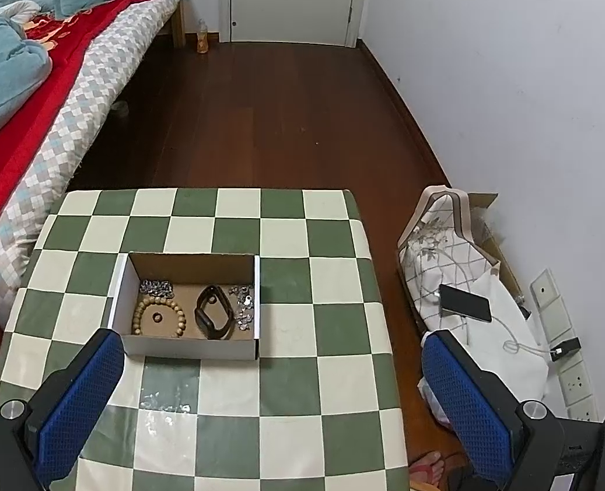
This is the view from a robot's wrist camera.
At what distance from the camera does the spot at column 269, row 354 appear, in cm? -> 44.8 centimetres
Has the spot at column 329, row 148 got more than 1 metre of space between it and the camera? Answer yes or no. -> yes
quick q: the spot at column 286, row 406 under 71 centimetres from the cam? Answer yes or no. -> yes
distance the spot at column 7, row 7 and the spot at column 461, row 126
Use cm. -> 228.8 centimetres
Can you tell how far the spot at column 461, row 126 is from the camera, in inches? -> 45.7 inches
